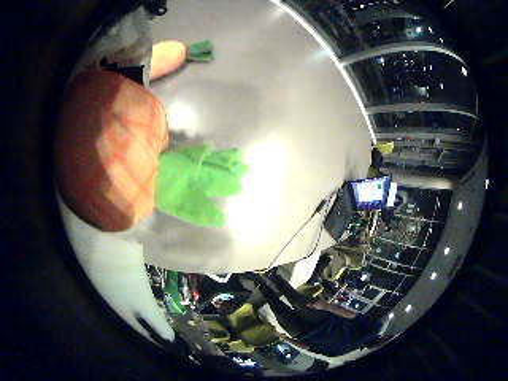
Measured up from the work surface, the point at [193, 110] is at 0.0 centimetres.
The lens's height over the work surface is 23.8 centimetres.
